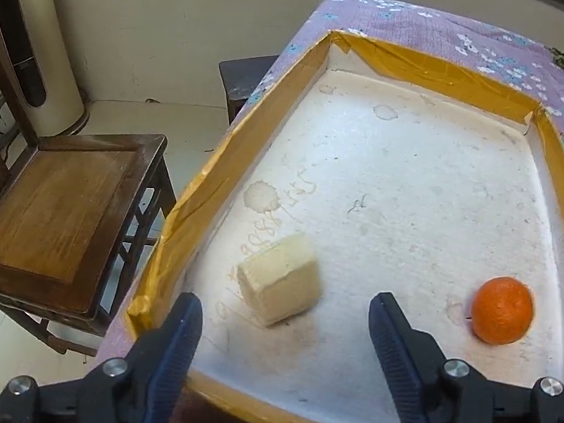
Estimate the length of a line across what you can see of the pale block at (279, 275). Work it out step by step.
Physical size ≈ 3.3 cm
Opposite edges: (267, 246), (296, 315)
Size in the image = sqrt((296 - 267)^2 + (315 - 246)^2) = 75 px
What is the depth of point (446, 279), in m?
0.174
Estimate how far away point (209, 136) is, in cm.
148.1
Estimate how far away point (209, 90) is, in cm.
155.9
